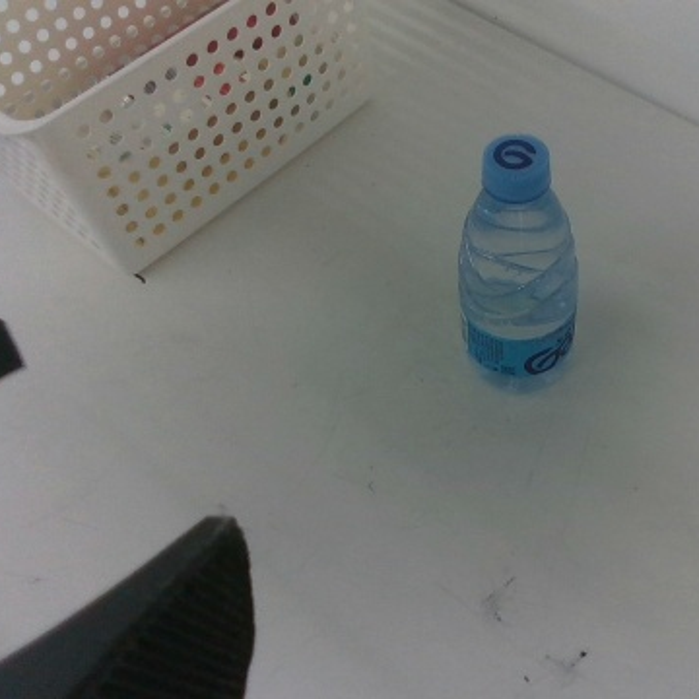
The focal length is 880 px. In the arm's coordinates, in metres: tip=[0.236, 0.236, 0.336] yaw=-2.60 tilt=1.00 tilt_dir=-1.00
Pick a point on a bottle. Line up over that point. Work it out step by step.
Bottle: at (523, 263)
Spot straight below the gripper: below the image
Error right in the image ≈ 0.010 m
Error up in the image ≈ 0.254 m
Image right, in the arm's axes = (cos(yaw), sin(yaw)) = (cos(-2.60), sin(-2.60)) = (-0.857, -0.516)
Image up, in the arm's axes = (-sin(yaw), cos(yaw)) = (0.516, -0.857)
Move = error right * image right + error up * image up = 0.010 * (-0.857, -0.516) + 0.254 * (0.516, -0.857) = (0.122, -0.223) m
Target = tip + move = (0.236, 0.236) + (0.122, -0.223) = (0.358, 0.013) m
Length of the move = sqrt(0.122^2 + (-0.223)^2) = 0.254 m
Lined up before moving (within 0.02 m)? 0.254 >= 0.02, so no
